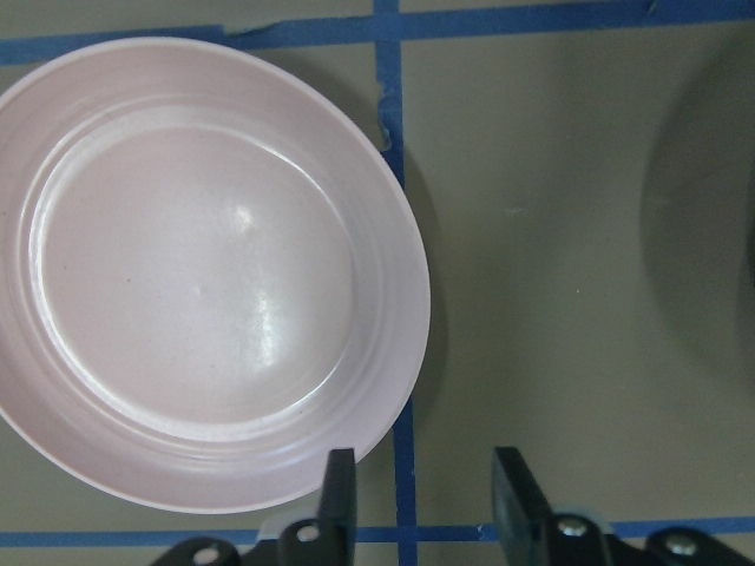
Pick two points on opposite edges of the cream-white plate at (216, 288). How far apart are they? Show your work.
True size ≈ 20.0 cm
Edges: (214, 46), (214, 512)
Size in pixels = 512 - 46 = 466 px
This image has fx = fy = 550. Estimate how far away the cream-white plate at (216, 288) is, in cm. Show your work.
Depth = focal length · true size / size in pixels = 550 · 20.0 / 466 = 23.6 cm
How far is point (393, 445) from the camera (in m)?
0.268
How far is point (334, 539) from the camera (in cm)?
11.0
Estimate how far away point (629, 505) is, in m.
0.272
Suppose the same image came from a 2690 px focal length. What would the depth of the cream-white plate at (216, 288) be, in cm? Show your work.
Depth = focal length · true size / size in pixels = 2690 · 20.0 / 466 = 115.5 cm
